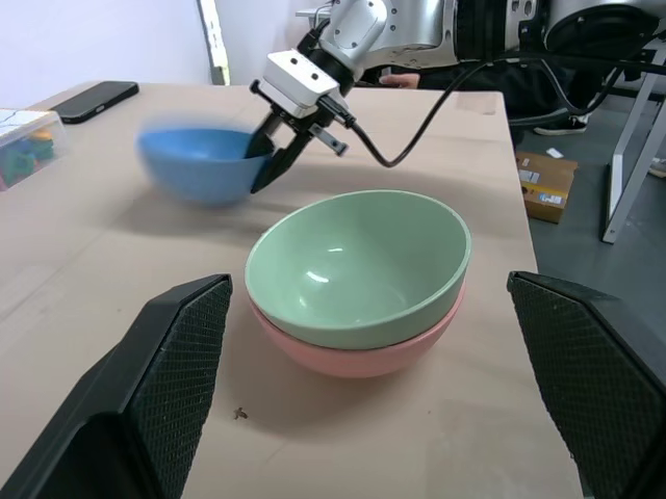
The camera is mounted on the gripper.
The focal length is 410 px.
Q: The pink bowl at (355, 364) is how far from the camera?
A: That's 22.4 cm.
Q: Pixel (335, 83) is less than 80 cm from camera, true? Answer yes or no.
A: yes
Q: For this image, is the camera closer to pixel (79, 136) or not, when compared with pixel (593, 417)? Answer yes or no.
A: no
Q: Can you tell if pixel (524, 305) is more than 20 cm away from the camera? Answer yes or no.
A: no
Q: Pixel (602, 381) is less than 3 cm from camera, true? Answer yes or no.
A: no
